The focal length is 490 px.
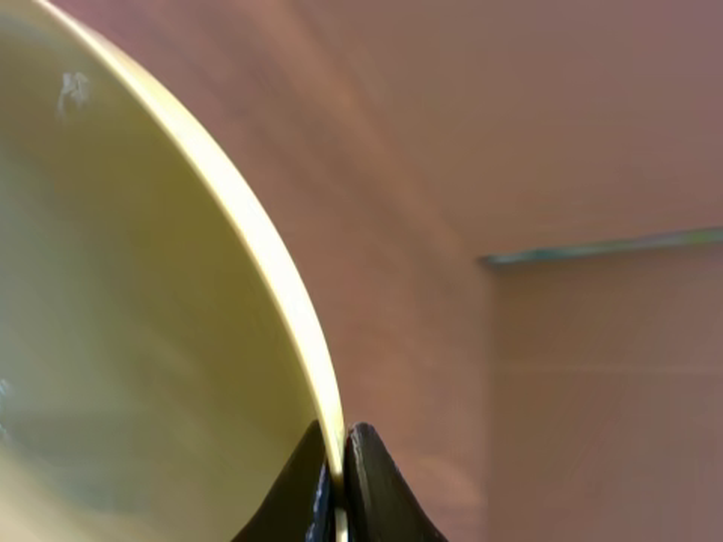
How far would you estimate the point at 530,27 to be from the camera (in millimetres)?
473

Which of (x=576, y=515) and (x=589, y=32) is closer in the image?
(x=589, y=32)

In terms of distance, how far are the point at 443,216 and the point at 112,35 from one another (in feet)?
1.674

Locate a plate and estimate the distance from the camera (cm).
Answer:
(88,301), 11.3 cm

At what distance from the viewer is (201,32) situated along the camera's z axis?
1.264 feet

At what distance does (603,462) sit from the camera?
0.676m

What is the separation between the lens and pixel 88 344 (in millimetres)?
117

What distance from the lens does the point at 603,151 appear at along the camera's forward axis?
0.587 metres

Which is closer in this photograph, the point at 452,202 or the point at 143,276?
the point at 143,276

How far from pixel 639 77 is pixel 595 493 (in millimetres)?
522

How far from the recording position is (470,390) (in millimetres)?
747

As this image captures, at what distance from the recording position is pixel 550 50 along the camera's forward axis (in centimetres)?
48.4

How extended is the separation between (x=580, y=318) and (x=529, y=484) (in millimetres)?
257

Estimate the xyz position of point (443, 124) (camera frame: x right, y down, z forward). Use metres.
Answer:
(0.097, -0.174, 0.584)

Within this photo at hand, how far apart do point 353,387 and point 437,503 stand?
0.768 feet

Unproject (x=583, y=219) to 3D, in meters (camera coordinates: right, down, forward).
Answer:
(0.315, -0.074, 0.707)

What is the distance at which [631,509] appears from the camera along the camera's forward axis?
2.099 feet

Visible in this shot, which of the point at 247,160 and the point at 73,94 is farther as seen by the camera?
the point at 247,160
